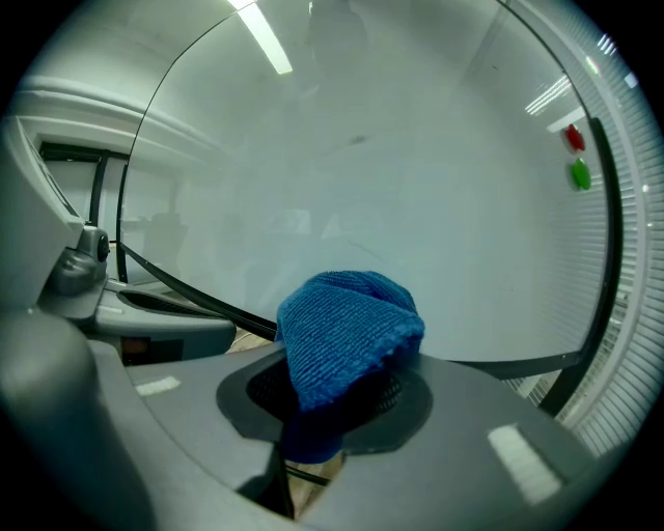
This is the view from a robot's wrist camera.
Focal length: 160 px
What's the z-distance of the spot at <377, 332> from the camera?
About 6.1 cm
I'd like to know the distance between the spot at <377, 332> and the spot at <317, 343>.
About 2.5 cm
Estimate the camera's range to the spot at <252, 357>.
About 6.4 cm
